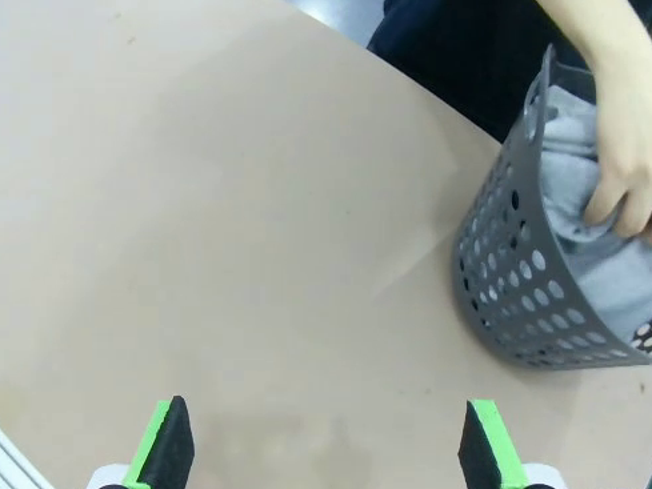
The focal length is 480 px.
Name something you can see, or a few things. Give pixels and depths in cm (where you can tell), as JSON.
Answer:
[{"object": "training pants", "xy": [608, 268], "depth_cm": 31.1}, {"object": "dark mesh basket", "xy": [542, 301]}]

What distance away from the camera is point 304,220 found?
473 mm

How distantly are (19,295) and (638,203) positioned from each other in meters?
0.52

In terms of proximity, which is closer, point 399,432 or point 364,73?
point 399,432

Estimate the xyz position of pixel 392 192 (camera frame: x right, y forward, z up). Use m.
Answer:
(0.069, 0.501, 0.055)

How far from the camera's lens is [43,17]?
53.5 cm

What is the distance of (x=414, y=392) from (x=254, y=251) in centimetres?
19.9

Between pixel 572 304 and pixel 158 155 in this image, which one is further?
pixel 158 155

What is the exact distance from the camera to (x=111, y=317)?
1.334ft

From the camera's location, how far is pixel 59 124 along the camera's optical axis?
0.47 metres

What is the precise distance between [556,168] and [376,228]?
20.7 centimetres

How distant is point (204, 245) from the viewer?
0.45m

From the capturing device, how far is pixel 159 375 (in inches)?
15.56

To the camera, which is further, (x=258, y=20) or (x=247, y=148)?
(x=258, y=20)

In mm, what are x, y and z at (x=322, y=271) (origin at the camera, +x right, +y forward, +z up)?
(-4, 456, -25)

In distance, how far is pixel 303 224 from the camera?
47.1 centimetres

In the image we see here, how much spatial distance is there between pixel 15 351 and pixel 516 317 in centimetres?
44.2

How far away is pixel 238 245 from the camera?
17.80 inches
